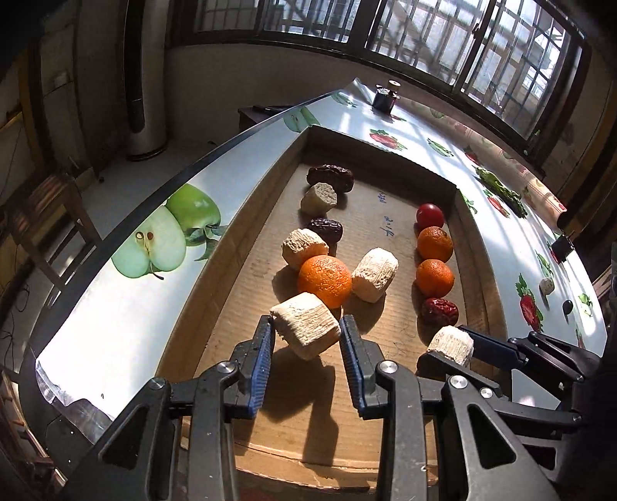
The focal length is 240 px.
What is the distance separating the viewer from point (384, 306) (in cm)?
16.0

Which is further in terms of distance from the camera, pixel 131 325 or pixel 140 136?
pixel 140 136

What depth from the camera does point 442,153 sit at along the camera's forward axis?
0.436 m

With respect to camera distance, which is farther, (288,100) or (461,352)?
(288,100)

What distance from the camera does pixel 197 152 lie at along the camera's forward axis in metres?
1.492

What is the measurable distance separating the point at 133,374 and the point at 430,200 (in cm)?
33.5

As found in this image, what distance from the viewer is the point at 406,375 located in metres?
0.070

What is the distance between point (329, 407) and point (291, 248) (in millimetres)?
97

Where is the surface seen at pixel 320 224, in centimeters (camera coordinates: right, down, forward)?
(0.9, -2.6, 17.2)

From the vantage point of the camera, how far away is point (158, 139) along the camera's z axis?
53.38 inches

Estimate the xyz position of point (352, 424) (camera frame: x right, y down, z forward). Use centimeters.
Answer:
(2.6, 9.4, 10.9)

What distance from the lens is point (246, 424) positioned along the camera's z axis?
9.9 cm

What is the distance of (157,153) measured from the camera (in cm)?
140.0

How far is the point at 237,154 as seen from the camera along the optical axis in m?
0.200

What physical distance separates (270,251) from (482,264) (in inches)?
7.55

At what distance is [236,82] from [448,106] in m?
1.261

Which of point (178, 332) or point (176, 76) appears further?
point (176, 76)

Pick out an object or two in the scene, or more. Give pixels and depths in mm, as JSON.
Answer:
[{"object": "tomato", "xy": [430, 216], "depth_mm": 208}, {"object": "oranges", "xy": [325, 280], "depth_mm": 132}, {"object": "pale chunk", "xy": [305, 330], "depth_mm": 102}, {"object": "red date", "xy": [440, 311], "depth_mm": 146}, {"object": "shallow cardboard tray", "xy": [386, 154], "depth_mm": 246}]
